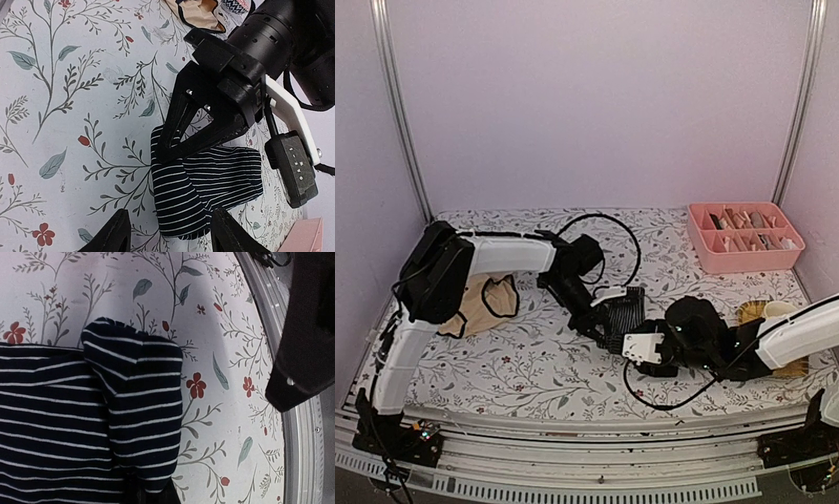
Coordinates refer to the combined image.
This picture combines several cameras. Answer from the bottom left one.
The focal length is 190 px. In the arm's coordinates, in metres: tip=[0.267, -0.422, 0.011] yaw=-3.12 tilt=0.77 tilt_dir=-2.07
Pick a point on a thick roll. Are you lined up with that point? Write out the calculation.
Thick roll: pixel (136, 400)
Going straight down, the gripper lands at: (142, 478)
Offset right in the picture ≈ -0.014 m
Offset up in the picture ≈ 0.042 m
Picture right, in the arm's axes = (cos(yaw), sin(yaw)) = (cos(-3.12), sin(-3.12)) = (-1.000, -0.022)
Picture up, in the arm's axes = (-sin(yaw), cos(yaw)) = (0.022, -1.000)
Move = offset right × picture right + offset up × picture up = -0.014 × (-1.000, -0.022) + 0.042 × (0.022, -1.000) = (0.015, -0.042) m
Goal = tip + move = (0.267, -0.422) + (0.015, -0.042) = (0.282, -0.464) m
Length of the move = √(0.015² + (-0.042)²) = 0.045 m
Lined up (within 0.02 m)? 0.045 ≥ 0.02, so no
